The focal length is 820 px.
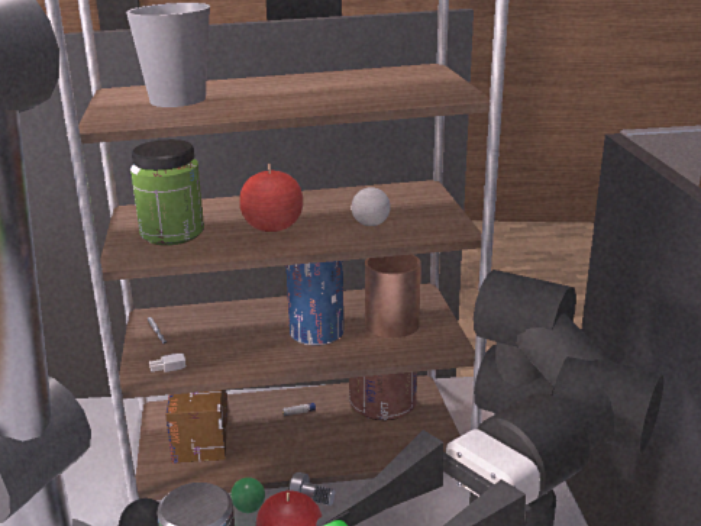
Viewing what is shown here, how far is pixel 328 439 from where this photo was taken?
40.87 inches

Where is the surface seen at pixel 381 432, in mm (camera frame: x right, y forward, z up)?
(39, 1052, -217)

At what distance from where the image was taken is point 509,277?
2.625ft

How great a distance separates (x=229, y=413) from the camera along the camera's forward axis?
1.089m

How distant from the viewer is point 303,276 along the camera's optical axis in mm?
923

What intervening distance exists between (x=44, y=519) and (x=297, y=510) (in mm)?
253

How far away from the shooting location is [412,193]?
100.8 cm

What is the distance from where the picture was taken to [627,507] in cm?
105.9

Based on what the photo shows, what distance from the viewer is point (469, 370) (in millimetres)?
2317

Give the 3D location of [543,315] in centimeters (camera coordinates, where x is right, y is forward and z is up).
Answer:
(17.5, 76.4, -4.8)

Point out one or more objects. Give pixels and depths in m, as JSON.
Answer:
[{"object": "ball", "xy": [371, 206], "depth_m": 0.889}, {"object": "cup", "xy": [173, 51], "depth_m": 0.808}, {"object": "bolt", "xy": [312, 489], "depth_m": 0.926}]

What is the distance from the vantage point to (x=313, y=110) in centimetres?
80.6

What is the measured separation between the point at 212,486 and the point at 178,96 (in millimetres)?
399
